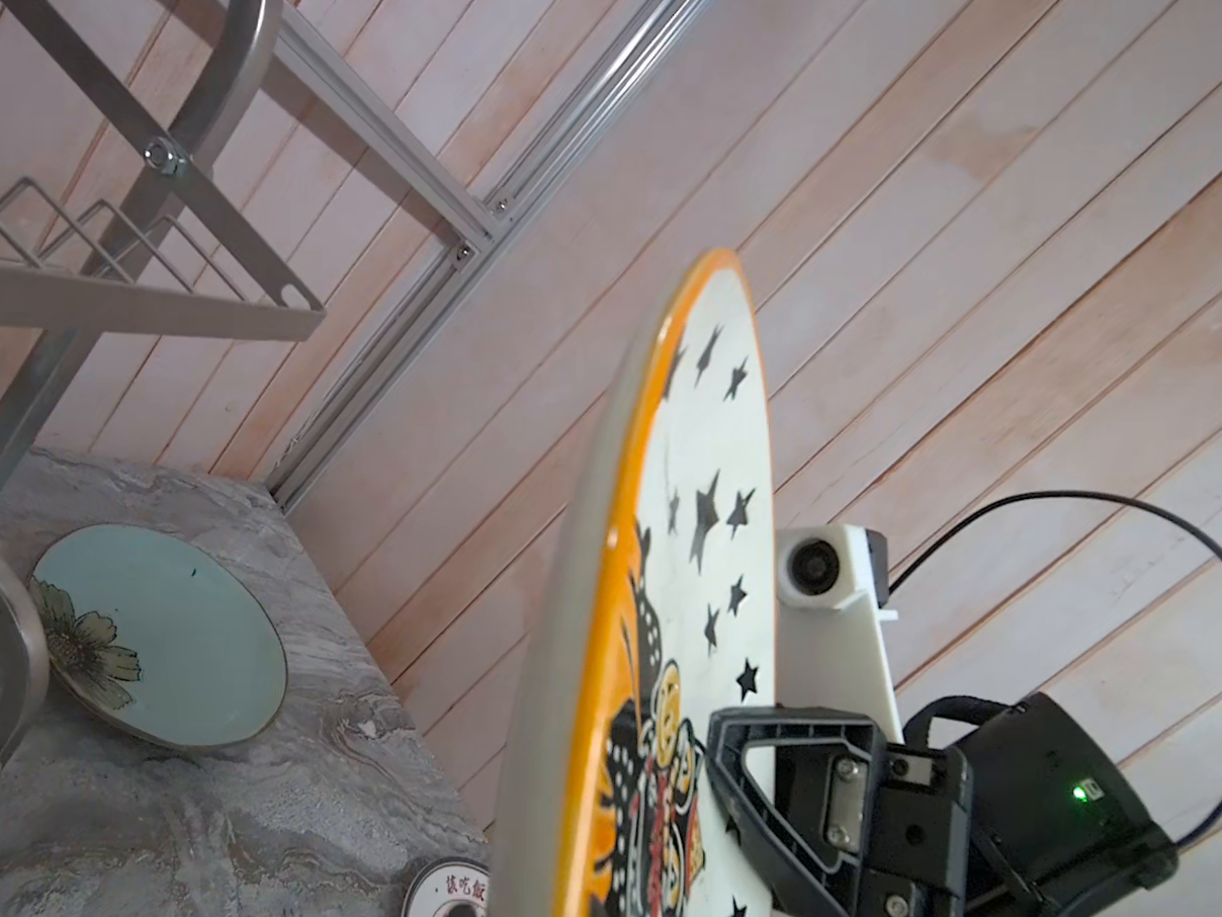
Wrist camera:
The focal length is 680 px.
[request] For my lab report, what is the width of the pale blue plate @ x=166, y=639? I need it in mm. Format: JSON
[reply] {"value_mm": 193}
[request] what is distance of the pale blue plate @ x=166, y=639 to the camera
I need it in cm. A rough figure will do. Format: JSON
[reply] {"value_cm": 52}
